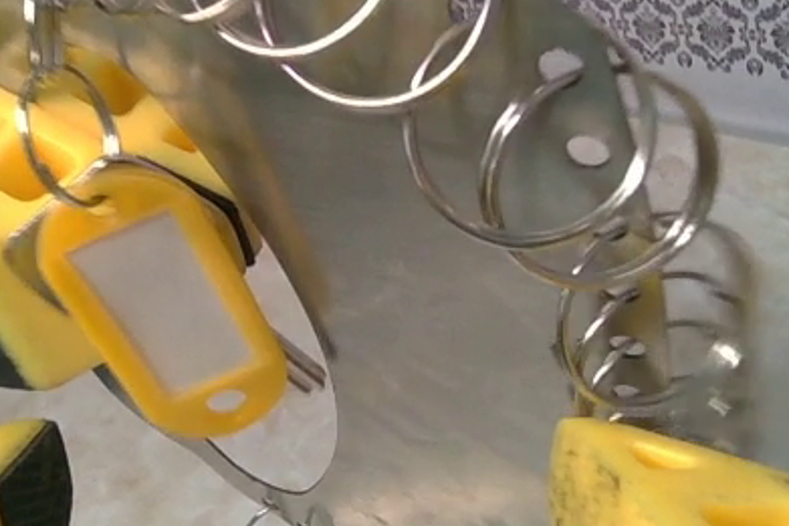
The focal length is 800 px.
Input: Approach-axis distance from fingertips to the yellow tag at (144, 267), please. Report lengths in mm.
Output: 17 mm.
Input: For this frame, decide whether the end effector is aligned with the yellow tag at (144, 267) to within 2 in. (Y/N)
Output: Y.
